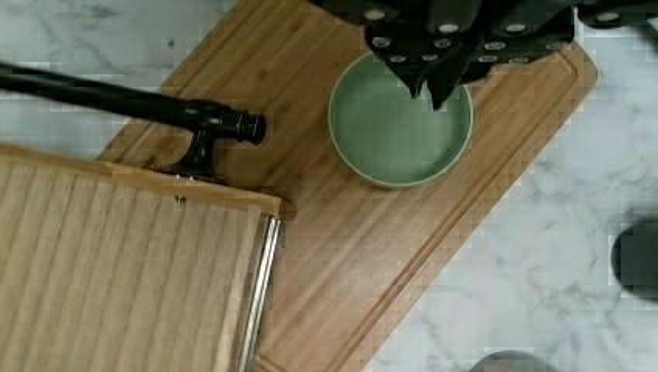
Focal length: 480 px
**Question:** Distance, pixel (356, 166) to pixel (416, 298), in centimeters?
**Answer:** The distance of pixel (356, 166) from pixel (416, 298) is about 12.5 cm.

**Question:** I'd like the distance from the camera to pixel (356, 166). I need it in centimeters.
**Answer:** Pixel (356, 166) has a depth from the camera of 42.2 cm.

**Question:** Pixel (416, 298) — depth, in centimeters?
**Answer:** Relative to the camera, pixel (416, 298) sits at a depth of 40.9 cm.

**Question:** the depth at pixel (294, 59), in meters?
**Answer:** Pixel (294, 59) appears at a camera distance of 0.440 m.

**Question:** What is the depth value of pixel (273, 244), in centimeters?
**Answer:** The distance from the camera to pixel (273, 244) is 36.9 cm.

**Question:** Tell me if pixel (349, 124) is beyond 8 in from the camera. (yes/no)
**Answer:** yes

